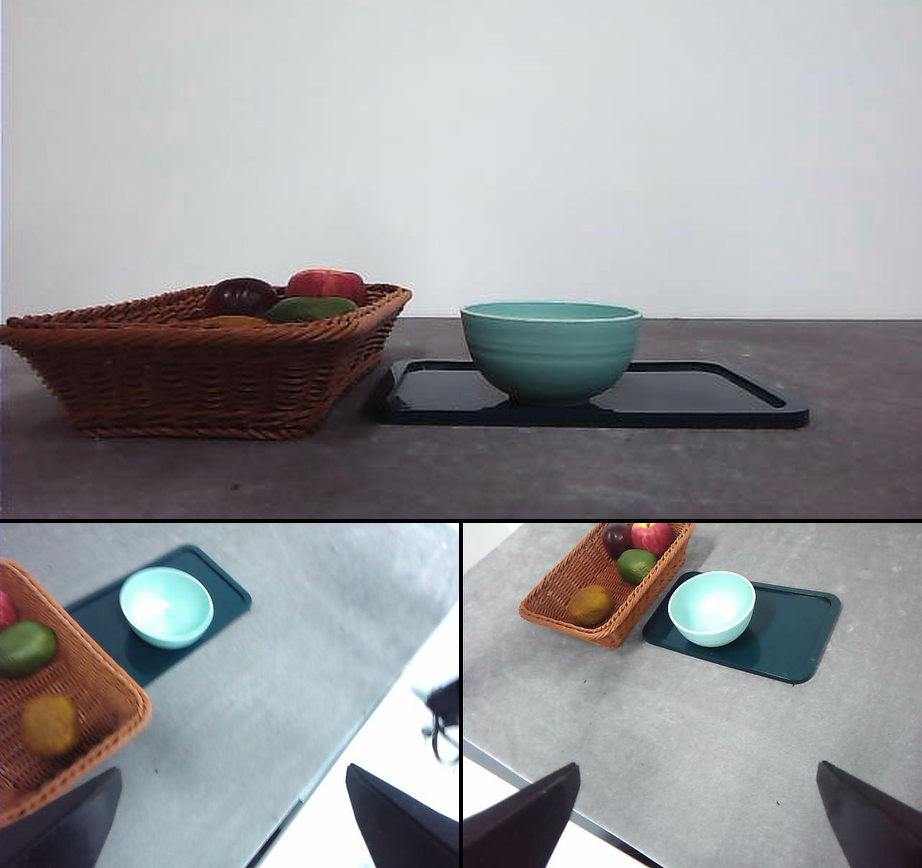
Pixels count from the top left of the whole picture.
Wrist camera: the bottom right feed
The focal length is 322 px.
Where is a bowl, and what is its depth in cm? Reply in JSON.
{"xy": [711, 606], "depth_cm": 49.3}
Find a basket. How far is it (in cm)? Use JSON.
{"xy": [557, 592], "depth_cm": 55.5}
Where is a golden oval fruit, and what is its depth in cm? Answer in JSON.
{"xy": [591, 603], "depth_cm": 50.1}
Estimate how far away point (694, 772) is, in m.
0.376
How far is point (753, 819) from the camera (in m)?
0.337
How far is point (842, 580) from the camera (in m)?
0.493
